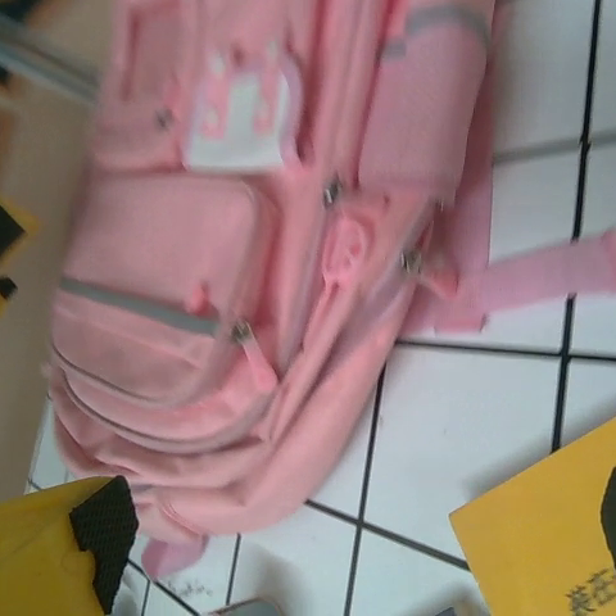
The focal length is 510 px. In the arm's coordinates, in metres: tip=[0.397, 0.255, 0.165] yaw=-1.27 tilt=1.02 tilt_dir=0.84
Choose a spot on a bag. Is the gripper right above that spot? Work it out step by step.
Bag: pixel (227, 256)
Spot straight below the gripper: (610, 494)
Offset right in the picture ≈ -0.162 m
Offset up in the picture ≈ 0.133 m
Picture right, in the arm's axes = (cos(yaw), sin(yaw)) = (cos(-1.27), sin(-1.27)) = (0.296, -0.955)
Picture up, in the arm's axes = (-sin(yaw), cos(yaw)) = (0.955, 0.296)
Move = offset right * picture right + offset up * picture up = -0.162 * (0.296, -0.955) + 0.133 * (0.955, 0.296) = (0.079, 0.194) m
New position = tip + move = (0.397, 0.255) + (0.079, 0.194) = (0.476, 0.449) m
Length of the move = sqrt(0.079^2 + 0.194^2) = 0.209 m
Lined up (within 0.02 m)? 0.209 >= 0.02, so no
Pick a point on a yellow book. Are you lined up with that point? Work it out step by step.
Yellow book: pixel (560, 520)
Spot straight below the gripper: (610, 494)
Offset right in the picture ≈ -0.017 m
Offset up in the picture ≈ -0.008 m
Picture right, in the arm's axes = (cos(yaw), sin(yaw)) = (cos(-1.27), sin(-1.27)) = (0.296, -0.955)
Picture up, in the arm's axes = (-sin(yaw), cos(yaw)) = (0.955, 0.296)
Move = offset right * picture right + offset up * picture up = -0.017 * (0.296, -0.955) + (-0.008) * (0.955, 0.296) = (-0.013, 0.014) m
New position = tip + move = (0.397, 0.255) + (-0.013, 0.014) = (0.384, 0.269) m
Length of the move = sqrt((-0.013)^2 + 0.014^2) = 0.019 m
Lined up (within 0.02 m)? 0.019 < 0.02, so yes
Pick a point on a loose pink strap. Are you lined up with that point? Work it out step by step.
Loose pink strap: pixel (564, 272)
Spot straight below the gripper: (610, 494)
Offset right in the picture ≈ -0.002 m
Offset up in the picture ≈ 0.095 m
Picture right, in the arm's axes = (cos(yaw), sin(yaw)) = (cos(-1.27), sin(-1.27)) = (0.296, -0.955)
Picture up, in the arm's axes = (-sin(yaw), cos(yaw)) = (0.955, 0.296)
Move = offset right * picture right + offset up * picture up = -0.002 * (0.296, -0.955) + 0.095 * (0.955, 0.296) = (0.090, 0.030) m
New position = tip + move = (0.397, 0.255) + (0.090, 0.030) = (0.487, 0.285) m
Length of the move = sqrt(0.090^2 + 0.030^2) = 0.095 m
Lined up (within 0.02 m)? 0.095 >= 0.02, so no
